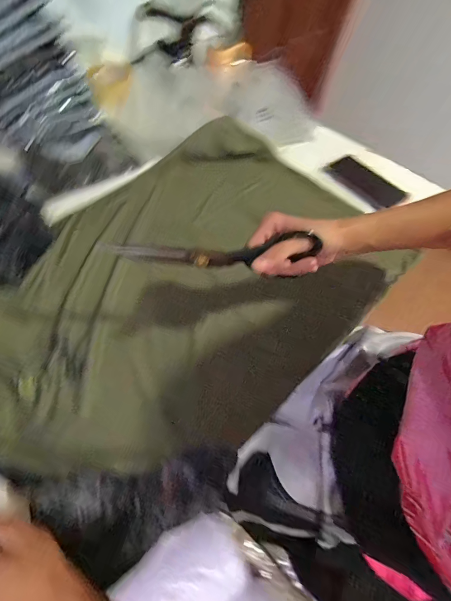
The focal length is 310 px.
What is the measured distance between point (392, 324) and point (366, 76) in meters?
1.13

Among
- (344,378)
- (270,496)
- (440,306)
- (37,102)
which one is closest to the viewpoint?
(270,496)

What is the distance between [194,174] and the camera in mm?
618

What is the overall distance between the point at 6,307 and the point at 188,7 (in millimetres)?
994

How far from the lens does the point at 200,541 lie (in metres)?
0.91

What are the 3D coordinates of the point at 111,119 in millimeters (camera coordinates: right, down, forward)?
(-269, -426, 668)

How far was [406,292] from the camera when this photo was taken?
1551mm

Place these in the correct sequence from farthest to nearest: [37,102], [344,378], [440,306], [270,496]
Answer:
[440,306] → [37,102] → [344,378] → [270,496]

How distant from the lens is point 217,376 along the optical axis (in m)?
0.46

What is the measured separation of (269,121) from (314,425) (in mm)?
647

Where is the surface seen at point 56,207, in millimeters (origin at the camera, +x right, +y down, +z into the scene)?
(-332, -184, 558)

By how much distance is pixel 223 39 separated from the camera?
2.556 ft

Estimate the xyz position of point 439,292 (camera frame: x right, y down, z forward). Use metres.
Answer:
(0.968, -0.044, 1.509)

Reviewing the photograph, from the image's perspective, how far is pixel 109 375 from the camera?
41.8 centimetres

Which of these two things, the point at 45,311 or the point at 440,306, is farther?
the point at 440,306

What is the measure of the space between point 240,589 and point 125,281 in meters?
0.92

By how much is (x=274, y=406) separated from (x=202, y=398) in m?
0.10

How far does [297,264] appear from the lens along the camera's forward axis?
35.2 cm

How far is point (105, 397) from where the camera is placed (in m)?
0.41

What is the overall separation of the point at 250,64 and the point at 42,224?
65.3cm

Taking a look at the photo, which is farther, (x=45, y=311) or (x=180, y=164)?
(x=180, y=164)

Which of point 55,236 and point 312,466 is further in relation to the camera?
point 55,236

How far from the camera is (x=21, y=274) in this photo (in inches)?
18.26
